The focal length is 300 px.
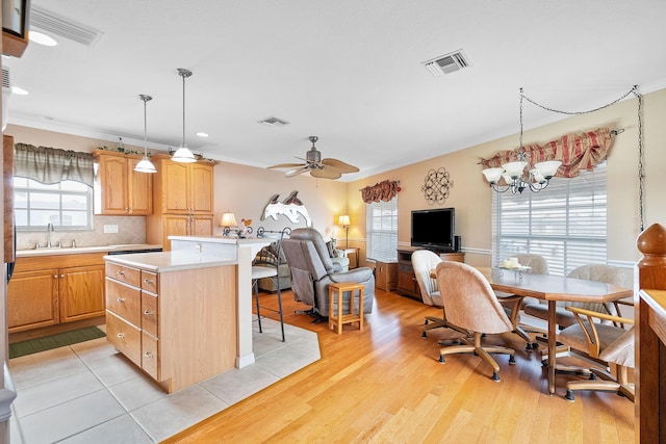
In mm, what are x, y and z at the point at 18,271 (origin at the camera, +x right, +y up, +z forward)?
(-3299, -524, 3154)

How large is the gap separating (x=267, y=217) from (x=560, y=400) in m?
5.36

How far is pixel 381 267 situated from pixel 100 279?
427 centimetres

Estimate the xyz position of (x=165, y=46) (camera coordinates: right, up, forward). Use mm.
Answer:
(-1258, 1325, 2268)

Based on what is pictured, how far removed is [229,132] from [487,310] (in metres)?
3.90

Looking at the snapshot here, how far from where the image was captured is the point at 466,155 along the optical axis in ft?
15.9

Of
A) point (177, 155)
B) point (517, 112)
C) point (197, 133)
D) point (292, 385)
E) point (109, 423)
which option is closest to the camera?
point (109, 423)

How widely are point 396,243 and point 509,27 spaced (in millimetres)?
4693

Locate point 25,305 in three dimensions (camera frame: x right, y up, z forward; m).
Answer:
(-3.27, -0.89, 3.20)

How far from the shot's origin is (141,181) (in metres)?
4.41

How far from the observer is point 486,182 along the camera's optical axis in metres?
4.59

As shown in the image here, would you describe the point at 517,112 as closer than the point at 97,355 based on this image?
No

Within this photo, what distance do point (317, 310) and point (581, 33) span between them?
3.52 m

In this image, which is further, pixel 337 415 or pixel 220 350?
pixel 220 350

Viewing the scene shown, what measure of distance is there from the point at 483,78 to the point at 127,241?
5.09 meters

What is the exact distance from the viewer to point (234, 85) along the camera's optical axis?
9.57 feet

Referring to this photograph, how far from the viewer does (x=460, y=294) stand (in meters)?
2.57

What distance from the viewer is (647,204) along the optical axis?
10.0 feet

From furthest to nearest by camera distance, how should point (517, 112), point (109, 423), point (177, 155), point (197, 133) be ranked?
point (197, 133), point (517, 112), point (177, 155), point (109, 423)

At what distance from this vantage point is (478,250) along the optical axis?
4.69 m

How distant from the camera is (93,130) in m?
4.15

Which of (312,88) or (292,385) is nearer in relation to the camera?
(292,385)

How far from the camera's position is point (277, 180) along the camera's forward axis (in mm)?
6570
